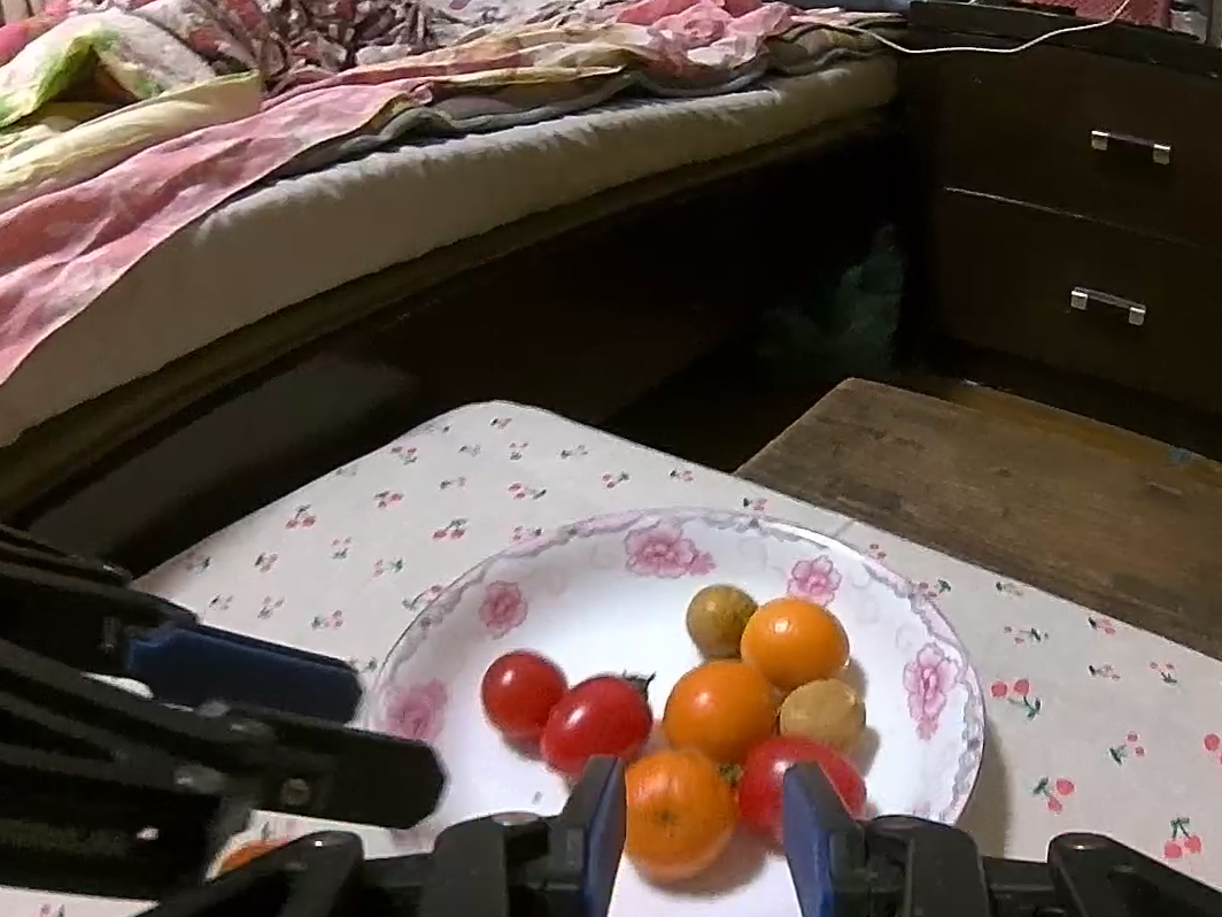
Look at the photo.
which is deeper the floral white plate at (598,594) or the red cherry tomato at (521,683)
floral white plate
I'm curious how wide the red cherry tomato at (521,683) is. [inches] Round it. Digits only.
1
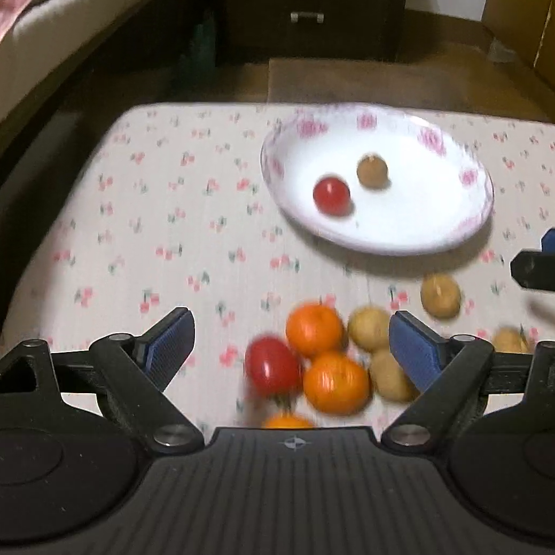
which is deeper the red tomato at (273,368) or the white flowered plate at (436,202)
white flowered plate
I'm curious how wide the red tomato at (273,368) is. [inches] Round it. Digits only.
1
